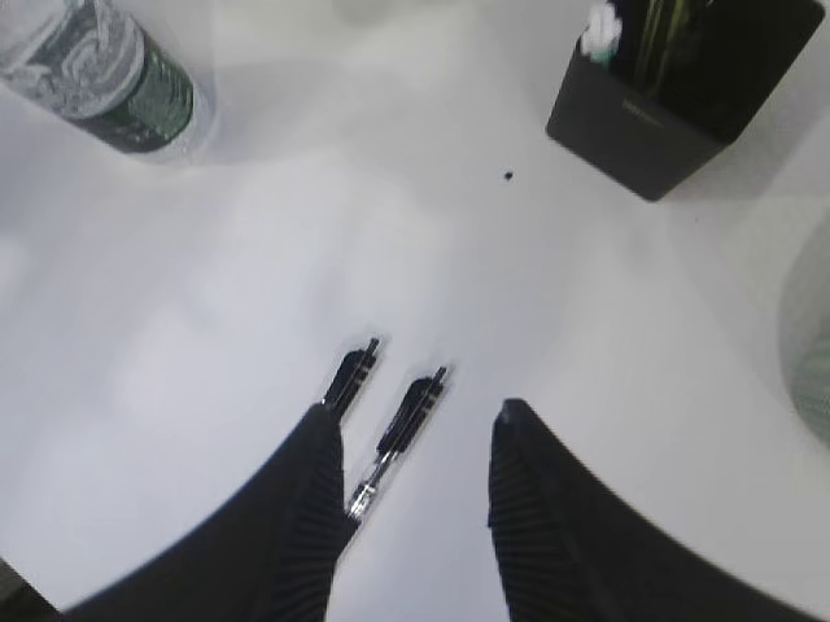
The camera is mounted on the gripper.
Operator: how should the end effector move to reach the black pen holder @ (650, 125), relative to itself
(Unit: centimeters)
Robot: 10.5cm to the right; 2.3cm up; 17.4cm forward.
